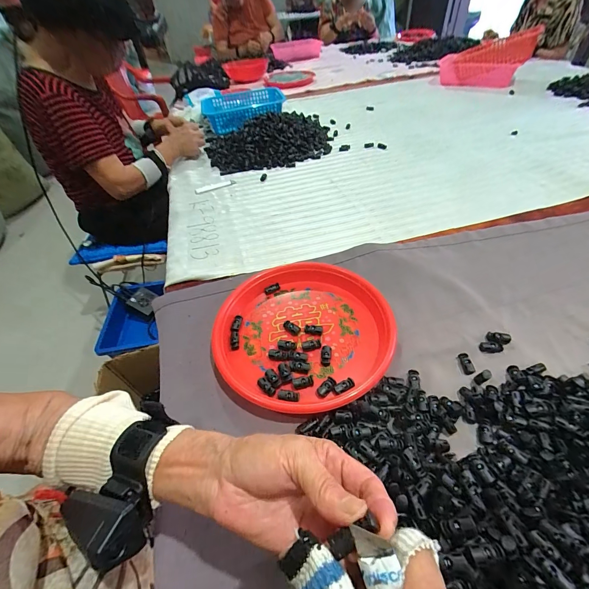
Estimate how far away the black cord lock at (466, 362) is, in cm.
39.5
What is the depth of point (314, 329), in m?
0.426
